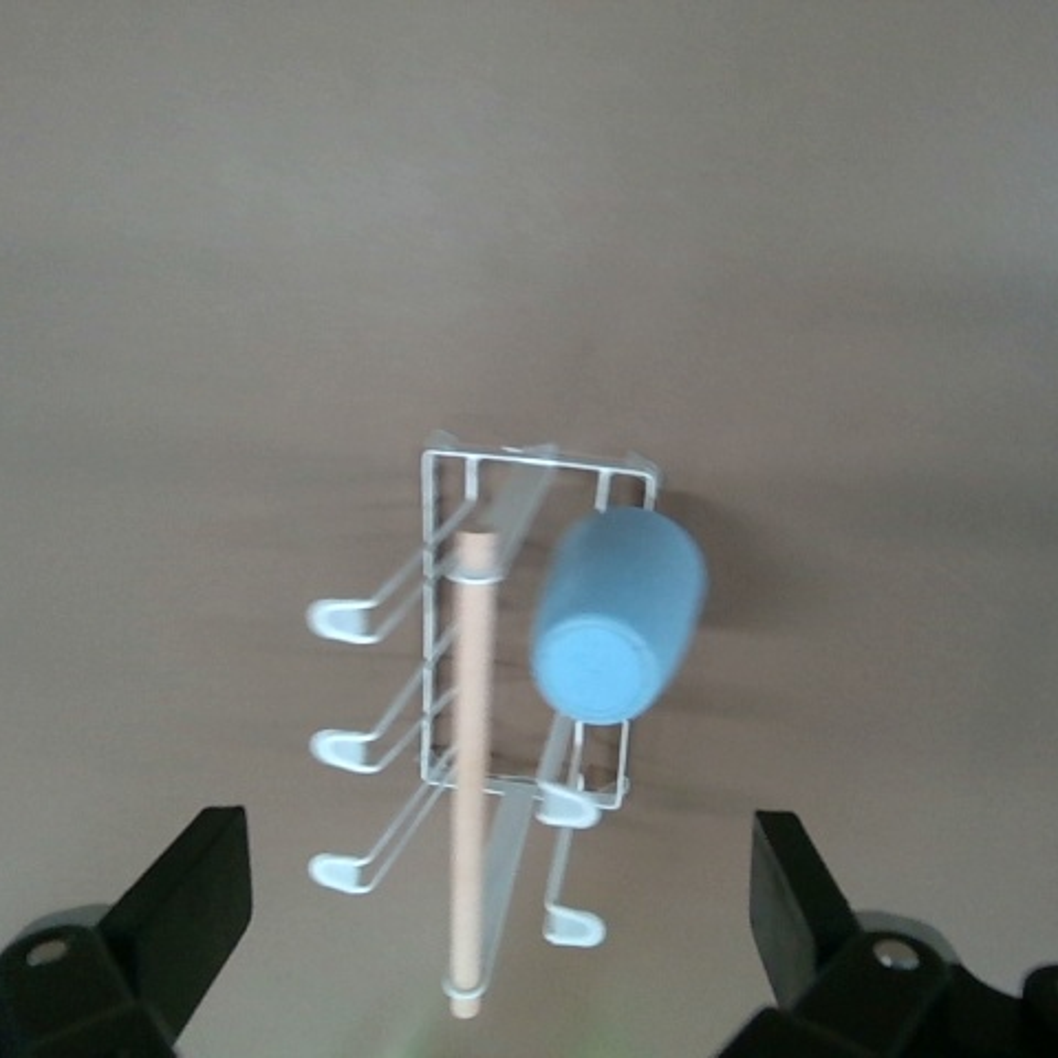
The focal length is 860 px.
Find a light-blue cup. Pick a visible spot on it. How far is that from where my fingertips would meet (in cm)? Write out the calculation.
Where the fingertips would meet: at (499, 861), depth: about 16.4 cm
Light-blue cup: at (627, 583), depth: about 36.9 cm
Forward = object depth - fingertip depth = 36.9 - 16.4 = 20.5 cm
Right of the fingertips: about 4.2 cm
Down from the fingertips: about -4.3 cm
Distance = sqrt(forward^2 + right^2 + down^2) = sqrt(20.5^2 + 4.2^2 + (-4.3)^2) = 21.4 cm
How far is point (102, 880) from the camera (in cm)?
65.9
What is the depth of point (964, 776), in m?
0.522
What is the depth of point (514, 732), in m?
0.562
